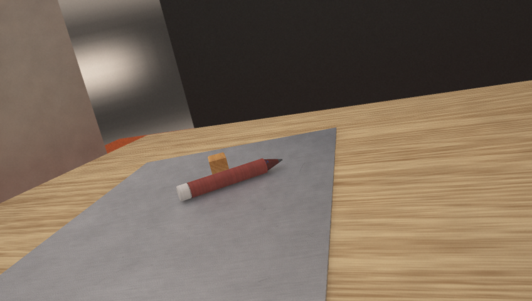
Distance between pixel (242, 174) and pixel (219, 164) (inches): 1.9
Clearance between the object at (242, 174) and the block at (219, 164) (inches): 1.1
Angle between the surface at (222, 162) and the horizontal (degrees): 89
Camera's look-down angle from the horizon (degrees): 14
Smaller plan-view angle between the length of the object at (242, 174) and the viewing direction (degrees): 72
